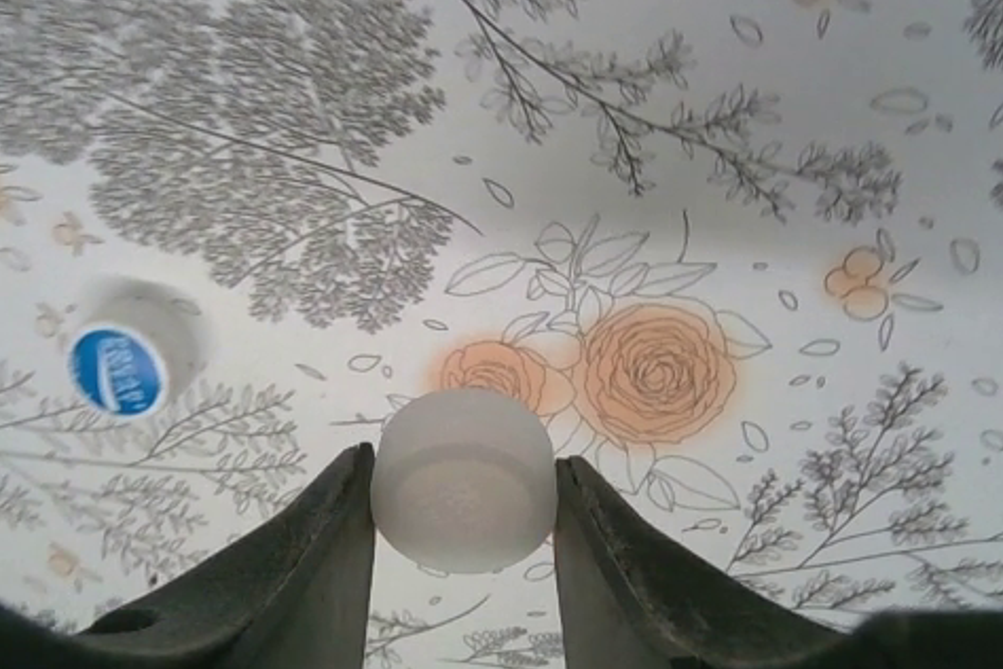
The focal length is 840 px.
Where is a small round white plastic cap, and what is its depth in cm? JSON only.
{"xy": [462, 485], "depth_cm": 13.5}
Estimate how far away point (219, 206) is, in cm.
20.6
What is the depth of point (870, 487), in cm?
21.2
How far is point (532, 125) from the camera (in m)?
0.19
